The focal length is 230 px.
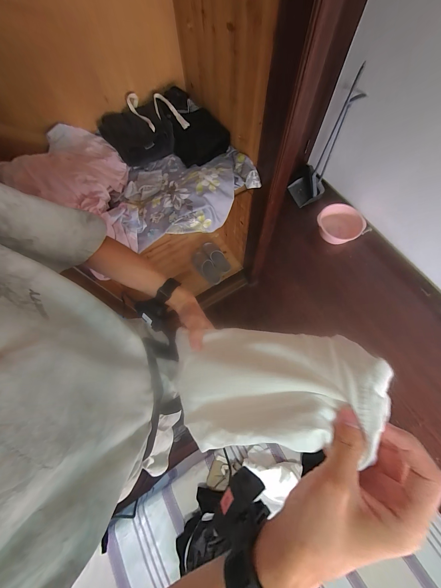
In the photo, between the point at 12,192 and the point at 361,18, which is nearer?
the point at 12,192

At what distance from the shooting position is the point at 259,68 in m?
0.64

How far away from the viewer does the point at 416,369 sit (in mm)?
1342

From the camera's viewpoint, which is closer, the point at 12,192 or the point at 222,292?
the point at 12,192

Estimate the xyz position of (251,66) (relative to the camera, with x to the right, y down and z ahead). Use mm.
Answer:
(89, -647, 641)

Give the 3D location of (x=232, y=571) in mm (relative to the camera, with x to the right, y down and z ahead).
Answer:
(10, 244, 198)

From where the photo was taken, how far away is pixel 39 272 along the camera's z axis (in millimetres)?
274

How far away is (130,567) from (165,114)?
1.69 metres

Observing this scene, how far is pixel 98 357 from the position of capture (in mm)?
315

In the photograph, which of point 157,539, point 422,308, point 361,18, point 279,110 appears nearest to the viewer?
point 279,110

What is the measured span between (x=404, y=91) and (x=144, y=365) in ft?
6.20

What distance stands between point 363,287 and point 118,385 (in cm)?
169.2

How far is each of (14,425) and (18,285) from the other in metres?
0.15

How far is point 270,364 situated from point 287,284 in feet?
5.12

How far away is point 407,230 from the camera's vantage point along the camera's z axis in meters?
1.72

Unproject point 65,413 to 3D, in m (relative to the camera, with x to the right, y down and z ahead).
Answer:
(-0.169, 0.130, 0.246)

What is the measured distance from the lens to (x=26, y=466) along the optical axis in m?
0.20

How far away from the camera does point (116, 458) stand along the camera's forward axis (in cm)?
33.1

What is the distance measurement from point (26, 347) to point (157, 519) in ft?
3.43

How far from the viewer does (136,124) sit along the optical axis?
85.6cm

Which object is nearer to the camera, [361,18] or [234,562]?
[234,562]

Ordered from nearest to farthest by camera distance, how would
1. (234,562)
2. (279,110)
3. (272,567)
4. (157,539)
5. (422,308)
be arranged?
(272,567) < (234,562) < (279,110) < (157,539) < (422,308)

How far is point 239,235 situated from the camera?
4.329ft
